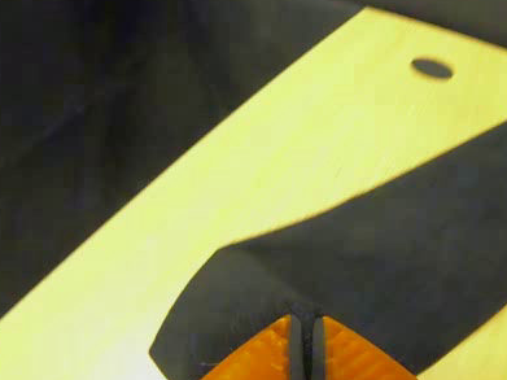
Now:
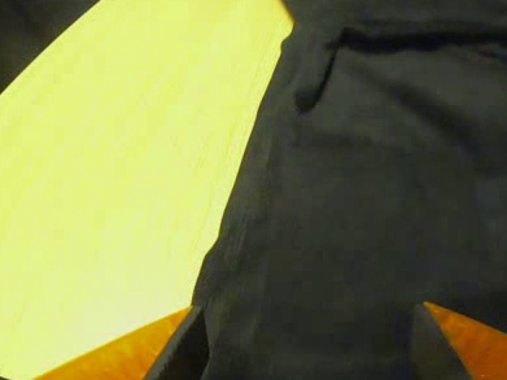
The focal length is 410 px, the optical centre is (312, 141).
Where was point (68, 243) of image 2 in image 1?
out of view
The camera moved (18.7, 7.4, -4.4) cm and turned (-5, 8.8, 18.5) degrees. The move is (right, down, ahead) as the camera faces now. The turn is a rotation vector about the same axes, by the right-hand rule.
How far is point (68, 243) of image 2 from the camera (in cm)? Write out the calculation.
Same point in image 1: out of view, so can't triangulate
Depth by eye ≈ 20.9 cm
